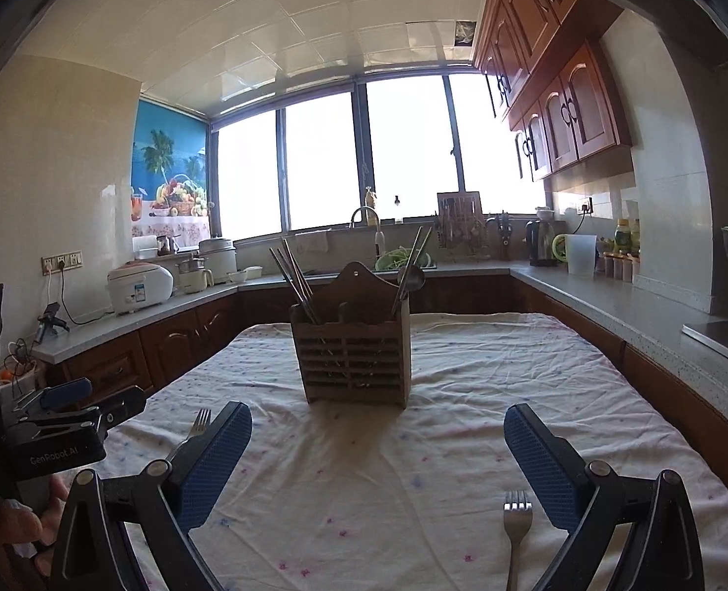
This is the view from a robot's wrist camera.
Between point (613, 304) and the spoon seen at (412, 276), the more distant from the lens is point (613, 304).
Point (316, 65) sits 174.9 centimeters from the camera.
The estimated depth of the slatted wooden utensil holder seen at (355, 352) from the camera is 37.2 centimeters.
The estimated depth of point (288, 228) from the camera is 226.2 centimeters.
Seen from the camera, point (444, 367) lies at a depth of 46.9 centimeters.
